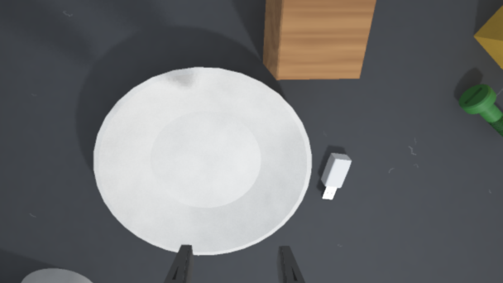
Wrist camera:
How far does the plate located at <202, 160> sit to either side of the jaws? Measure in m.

left: 0.025 meters

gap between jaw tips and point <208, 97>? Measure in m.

around 0.100 meters

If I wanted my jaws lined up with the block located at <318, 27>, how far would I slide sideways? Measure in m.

right: 0.038 meters

